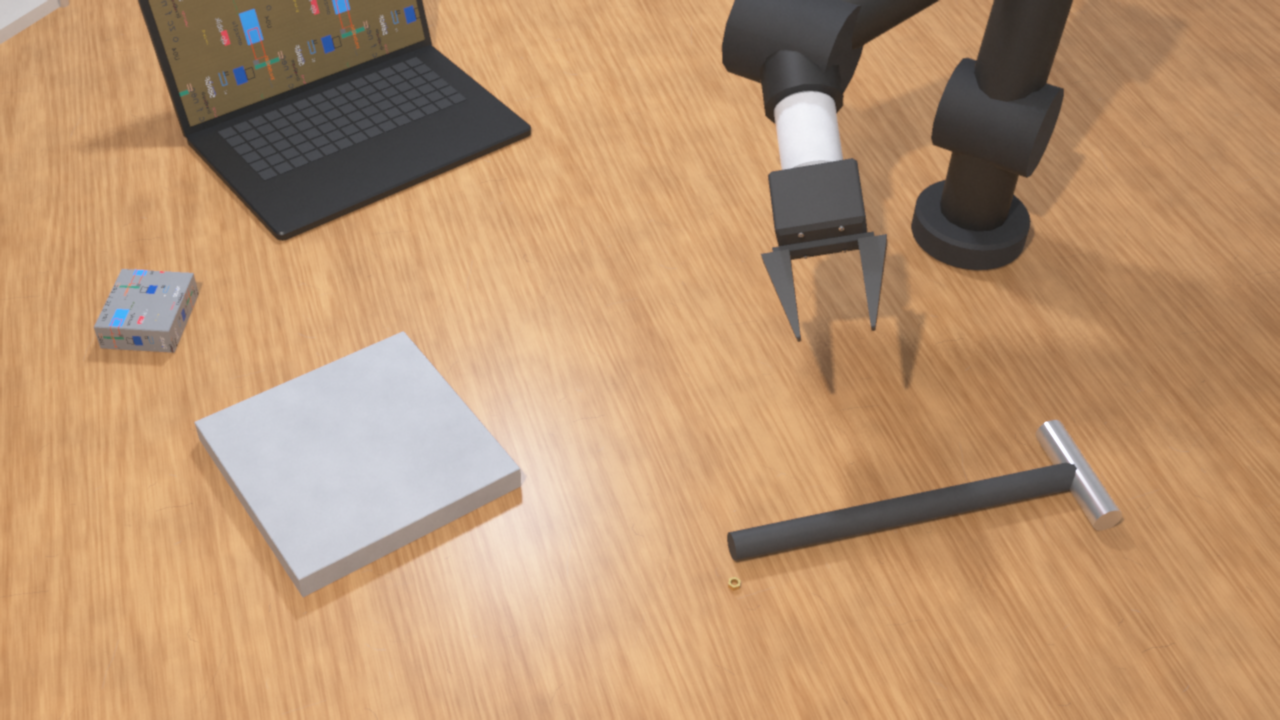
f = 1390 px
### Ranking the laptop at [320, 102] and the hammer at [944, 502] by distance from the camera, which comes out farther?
The laptop.

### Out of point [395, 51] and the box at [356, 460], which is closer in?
The box at [356, 460].

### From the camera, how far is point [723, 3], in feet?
About 6.0 ft.

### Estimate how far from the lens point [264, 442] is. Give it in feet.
About 4.0 ft.

